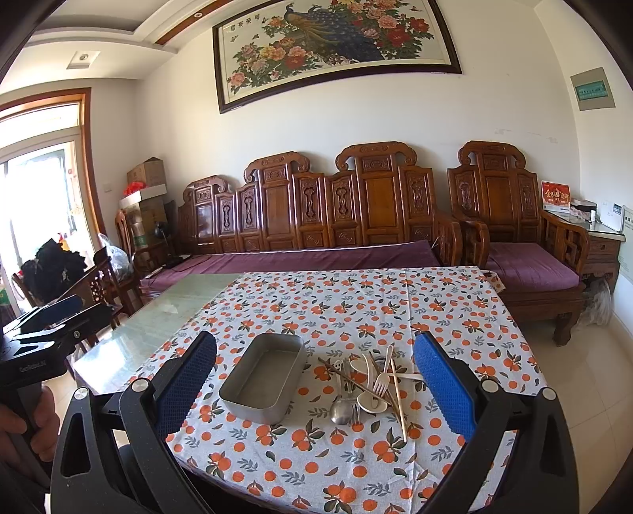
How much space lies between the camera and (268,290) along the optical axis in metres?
0.89

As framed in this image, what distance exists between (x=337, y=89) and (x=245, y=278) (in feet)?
4.43

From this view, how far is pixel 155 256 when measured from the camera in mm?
1755

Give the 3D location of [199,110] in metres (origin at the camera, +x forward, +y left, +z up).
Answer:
(1.612, 1.005, 1.357)

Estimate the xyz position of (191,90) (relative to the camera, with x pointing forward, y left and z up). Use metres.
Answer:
(1.549, 1.109, 1.582)

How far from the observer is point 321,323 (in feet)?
2.13

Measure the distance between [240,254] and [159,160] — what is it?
4.500 feet

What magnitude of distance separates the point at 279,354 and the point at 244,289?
43.4 centimetres

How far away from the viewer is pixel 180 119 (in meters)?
1.69

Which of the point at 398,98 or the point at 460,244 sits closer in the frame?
the point at 460,244

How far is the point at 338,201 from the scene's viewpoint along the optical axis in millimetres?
1534

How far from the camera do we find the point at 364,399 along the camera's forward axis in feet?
1.26

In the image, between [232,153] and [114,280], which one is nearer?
[114,280]

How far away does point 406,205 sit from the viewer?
4.577 ft

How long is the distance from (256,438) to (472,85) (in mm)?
2004

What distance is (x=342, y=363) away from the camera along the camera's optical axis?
0.50m

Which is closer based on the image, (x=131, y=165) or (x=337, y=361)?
(x=337, y=361)

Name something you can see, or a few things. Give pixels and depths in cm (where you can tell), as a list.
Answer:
- empty grey metal tray (263, 376): 48.7 cm
- metal spoon (343, 409): 38.0 cm
- tablecloth (356, 312): 66.7 cm
- armchair (526, 269)
- white fork (382, 382): 40.1 cm
